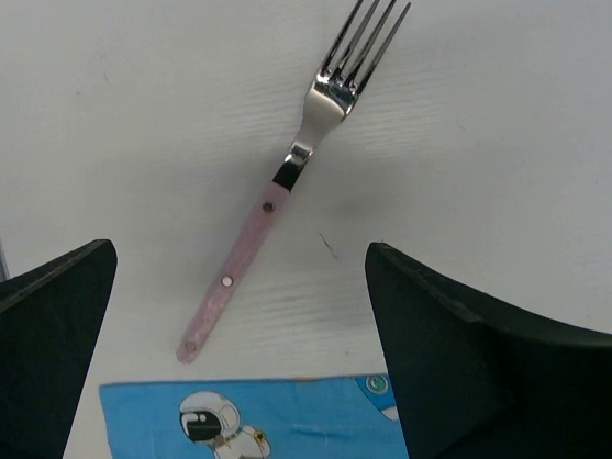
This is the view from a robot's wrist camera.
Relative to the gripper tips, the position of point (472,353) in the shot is lower.
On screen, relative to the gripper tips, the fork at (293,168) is higher.
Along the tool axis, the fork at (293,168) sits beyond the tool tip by 73 millimetres.
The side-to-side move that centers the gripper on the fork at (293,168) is 25 millimetres to the right.
